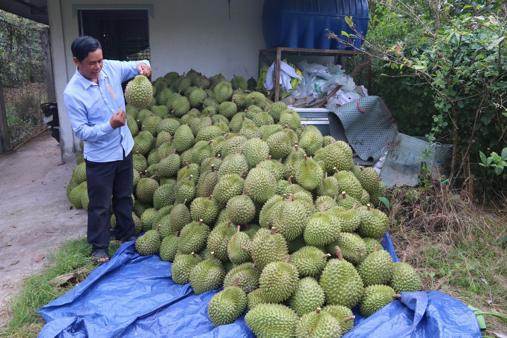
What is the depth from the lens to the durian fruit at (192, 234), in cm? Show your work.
Opposite edges: (195, 221), (195, 252)
True size parallel to the image plane ≈ 26.7 cm
Apparent size = 252 - 221 = 31 px
Focal length ≈ 340 px
Distance from the camera = focal length · true size / apparent size = 340 · 26.7 / 31 = 292.8 cm
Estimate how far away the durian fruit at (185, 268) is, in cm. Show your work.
Opposite edges: (193, 252), (175, 282)
True size parallel to the image plane ≈ 28.6 cm
Apparent size = √((193 - 175)² + (282 - 252)²) = 35 px
Distance from the camera = focal length · true size / apparent size = 340 · 28.6 / 35 = 277.8 cm
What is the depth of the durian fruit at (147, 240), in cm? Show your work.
Opposite edges: (159, 225), (141, 255)
True size parallel to the image plane ≈ 33.2 cm
Apparent size = √((159 - 141)² + (255 - 225)²) = 35 px
Distance from the camera = focal length · true size / apparent size = 340 · 33.2 / 35 = 322.5 cm
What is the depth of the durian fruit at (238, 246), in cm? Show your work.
Opposite edges: (238, 225), (238, 264)
True size parallel to the image plane ≈ 29.2 cm
Apparent size = 264 - 225 = 39 px
Distance from the camera = focal length · true size / apparent size = 340 · 29.2 / 39 = 254.6 cm
